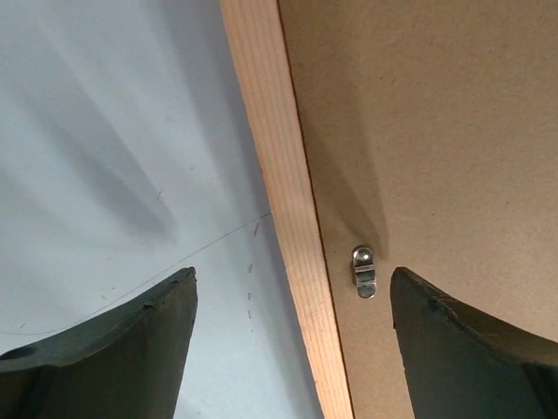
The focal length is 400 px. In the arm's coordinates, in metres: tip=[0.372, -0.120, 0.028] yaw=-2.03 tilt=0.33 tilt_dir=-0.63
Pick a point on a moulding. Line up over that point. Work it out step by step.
Moulding: at (290, 187)
Spot straight below the gripper: (291, 266)
Error right in the picture ≈ 0.000 m
Error up in the picture ≈ 0.032 m
Picture right, in the arm's axes = (cos(yaw), sin(yaw)) = (cos(-2.03), sin(-2.03)) = (-0.443, -0.896)
Picture up, in the arm's axes = (-sin(yaw), cos(yaw)) = (0.896, -0.443)
Move = error right × picture right + error up × picture up = 0.000 × (-0.443, -0.896) + 0.032 × (0.896, -0.443) = (0.029, -0.014) m
Goal = tip + move = (0.372, -0.120) + (0.029, -0.014) = (0.401, -0.134) m
Distance to move = √(0.029² + (-0.014)²) = 0.032 m
Lined up before moving (within 0.02 m)? 0.032 ≥ 0.02, so no
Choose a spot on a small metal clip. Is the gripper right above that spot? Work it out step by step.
Small metal clip: at (363, 272)
Spot straight below the gripper: (291, 266)
Error right in the picture ≈ 0.029 m
Error up in the picture ≈ -0.008 m
Picture right, in the arm's axes = (cos(yaw), sin(yaw)) = (cos(-2.03), sin(-2.03)) = (-0.443, -0.896)
Picture up, in the arm's axes = (-sin(yaw), cos(yaw)) = (0.896, -0.443)
Move = error right × picture right + error up × picture up = 0.029 × (-0.443, -0.896) + (-0.008) × (0.896, -0.443) = (-0.020, -0.022) m
Goal = tip + move = (0.372, -0.120) + (-0.020, -0.022) = (0.352, -0.142) m
Distance to move = √((-0.020)² + (-0.022)²) = 0.030 m
Lined up (within 0.02 m)? 0.030 ≥ 0.02, so no
